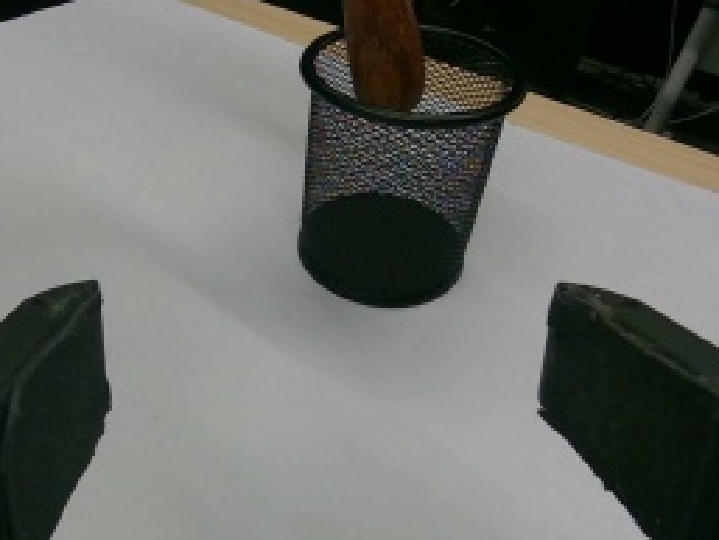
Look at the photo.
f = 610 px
The depth of the cup near column 407, row 183 is two hundred forty-one millimetres.
The spot at pixel column 9, row 507 appears at a camera distance of sixty-one millimetres.
Out of the spot at pixel column 32, row 328 and the spot at pixel column 283, row 479, the one further from the camera is the spot at pixel column 283, row 479.
The distance from the camera to the handle near column 379, row 20 is two hundred thirty millimetres.
